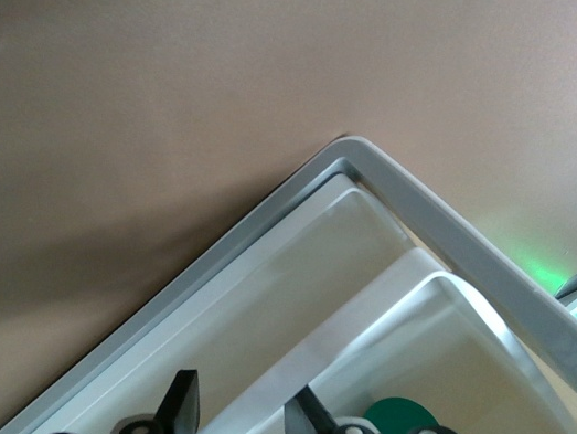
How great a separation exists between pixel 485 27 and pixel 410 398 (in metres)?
0.173

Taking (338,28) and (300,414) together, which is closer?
(300,414)

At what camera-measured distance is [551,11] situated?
215mm

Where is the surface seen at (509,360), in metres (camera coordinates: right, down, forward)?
(0.089, 0.058, 0.173)

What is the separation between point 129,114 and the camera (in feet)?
0.487

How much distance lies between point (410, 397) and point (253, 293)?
0.087 meters

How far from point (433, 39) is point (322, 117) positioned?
59mm

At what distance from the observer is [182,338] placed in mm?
201

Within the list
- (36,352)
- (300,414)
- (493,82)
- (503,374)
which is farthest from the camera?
(493,82)

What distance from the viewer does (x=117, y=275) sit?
195 millimetres

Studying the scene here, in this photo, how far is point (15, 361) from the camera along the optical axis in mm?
200

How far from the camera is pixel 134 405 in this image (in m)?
0.203

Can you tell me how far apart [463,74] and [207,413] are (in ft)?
0.662

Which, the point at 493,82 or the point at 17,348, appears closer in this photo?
the point at 17,348

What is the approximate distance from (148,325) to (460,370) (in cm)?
14.7

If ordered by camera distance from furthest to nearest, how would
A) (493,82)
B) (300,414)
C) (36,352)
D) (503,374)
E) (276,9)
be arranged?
(493,82) → (36,352) → (503,374) → (276,9) → (300,414)

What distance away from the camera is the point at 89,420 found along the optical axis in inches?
8.09

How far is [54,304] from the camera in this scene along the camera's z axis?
188 millimetres

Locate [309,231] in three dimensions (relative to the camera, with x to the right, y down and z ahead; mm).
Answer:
(9, 7, 195)

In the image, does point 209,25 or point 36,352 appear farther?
point 36,352

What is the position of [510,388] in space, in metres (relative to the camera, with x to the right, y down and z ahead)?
(0.093, 0.072, 0.179)

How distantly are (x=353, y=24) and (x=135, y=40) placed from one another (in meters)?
0.083

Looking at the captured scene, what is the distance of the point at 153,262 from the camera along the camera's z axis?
201 mm
